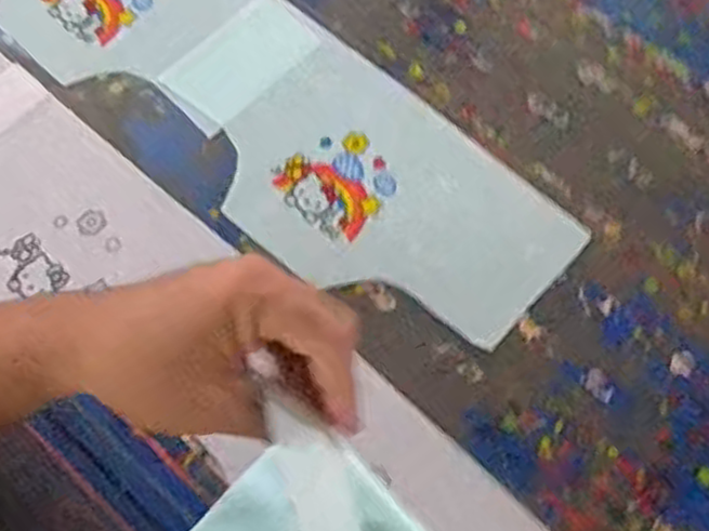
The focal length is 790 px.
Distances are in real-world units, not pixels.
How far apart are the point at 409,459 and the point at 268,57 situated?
0.32m

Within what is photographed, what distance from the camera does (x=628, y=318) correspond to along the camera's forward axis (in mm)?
543

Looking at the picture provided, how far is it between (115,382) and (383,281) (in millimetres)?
239

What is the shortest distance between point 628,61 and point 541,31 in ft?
0.24

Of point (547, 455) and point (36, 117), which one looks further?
point (36, 117)

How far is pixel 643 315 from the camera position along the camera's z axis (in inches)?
21.42

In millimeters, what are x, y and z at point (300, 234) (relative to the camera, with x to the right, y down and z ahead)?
(-39, -22, 564)

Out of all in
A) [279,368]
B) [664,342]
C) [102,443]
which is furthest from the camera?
[664,342]

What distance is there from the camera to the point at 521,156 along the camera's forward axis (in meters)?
0.59

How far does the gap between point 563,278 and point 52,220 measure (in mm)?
364

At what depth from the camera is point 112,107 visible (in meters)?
0.61

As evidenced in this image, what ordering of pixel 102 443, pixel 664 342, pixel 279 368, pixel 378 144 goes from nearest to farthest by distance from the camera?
1. pixel 279 368
2. pixel 102 443
3. pixel 664 342
4. pixel 378 144

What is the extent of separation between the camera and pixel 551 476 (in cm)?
50.5

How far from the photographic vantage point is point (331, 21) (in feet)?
2.09

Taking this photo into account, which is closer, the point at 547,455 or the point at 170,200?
the point at 547,455

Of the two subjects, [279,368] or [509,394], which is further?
[509,394]

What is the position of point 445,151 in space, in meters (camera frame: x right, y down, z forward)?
(0.068, -0.085, 0.590)

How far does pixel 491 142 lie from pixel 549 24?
120 mm

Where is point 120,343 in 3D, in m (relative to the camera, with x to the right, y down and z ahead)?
(-0.104, 0.035, 0.353)

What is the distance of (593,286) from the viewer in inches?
21.74

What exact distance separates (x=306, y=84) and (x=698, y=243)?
0.31 m

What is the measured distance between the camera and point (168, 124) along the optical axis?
0.60m

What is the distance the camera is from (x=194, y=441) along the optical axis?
0.51m
